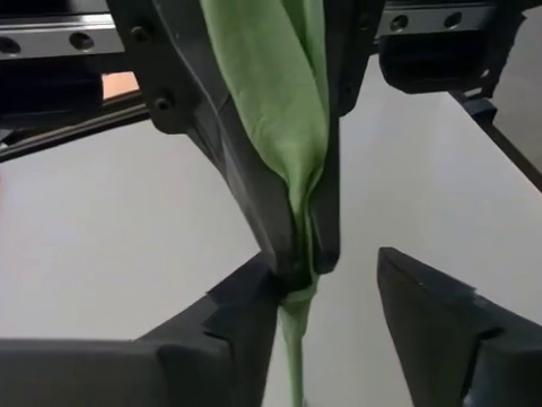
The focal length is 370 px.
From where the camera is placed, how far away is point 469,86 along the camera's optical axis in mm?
143

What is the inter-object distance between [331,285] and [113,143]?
0.419 meters

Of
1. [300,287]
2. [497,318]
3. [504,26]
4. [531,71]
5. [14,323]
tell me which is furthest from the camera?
[531,71]

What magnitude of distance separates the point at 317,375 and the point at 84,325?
0.265 meters

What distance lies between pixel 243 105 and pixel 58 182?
1.896 ft

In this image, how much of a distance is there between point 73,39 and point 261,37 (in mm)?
67

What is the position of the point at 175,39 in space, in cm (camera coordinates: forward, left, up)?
(8.8, 2.2, 3.9)

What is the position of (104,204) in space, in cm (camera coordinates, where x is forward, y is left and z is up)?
(52.4, 23.0, -0.1)

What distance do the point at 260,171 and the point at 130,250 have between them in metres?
0.431

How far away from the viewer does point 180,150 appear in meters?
0.563

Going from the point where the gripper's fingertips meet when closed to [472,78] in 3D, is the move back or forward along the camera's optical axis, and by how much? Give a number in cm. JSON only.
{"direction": "forward", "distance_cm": 3.1}

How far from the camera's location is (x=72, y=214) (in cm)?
52.3

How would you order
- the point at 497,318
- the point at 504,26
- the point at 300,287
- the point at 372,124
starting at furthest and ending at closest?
the point at 372,124 → the point at 504,26 → the point at 300,287 → the point at 497,318

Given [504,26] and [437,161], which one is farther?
[437,161]

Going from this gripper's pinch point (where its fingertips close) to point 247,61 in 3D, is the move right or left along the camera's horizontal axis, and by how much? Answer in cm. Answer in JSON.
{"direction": "left", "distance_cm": 2.3}

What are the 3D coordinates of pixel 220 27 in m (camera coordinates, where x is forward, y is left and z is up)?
(0.078, 0.010, 0.037)

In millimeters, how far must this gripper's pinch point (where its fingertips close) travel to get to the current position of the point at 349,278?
301

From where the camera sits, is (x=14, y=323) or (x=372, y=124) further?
(x=372, y=124)

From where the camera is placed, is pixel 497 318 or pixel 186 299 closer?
pixel 497 318

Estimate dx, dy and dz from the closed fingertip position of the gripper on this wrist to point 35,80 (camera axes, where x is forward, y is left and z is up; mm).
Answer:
(23, 98, 62)

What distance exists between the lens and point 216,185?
1.669 feet

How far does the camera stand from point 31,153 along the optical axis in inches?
24.30

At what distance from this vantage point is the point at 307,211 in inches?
3.09

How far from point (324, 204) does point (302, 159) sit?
0.034ft

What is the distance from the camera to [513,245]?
1.257 feet

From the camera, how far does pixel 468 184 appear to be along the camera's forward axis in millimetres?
441

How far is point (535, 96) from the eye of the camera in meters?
1.608
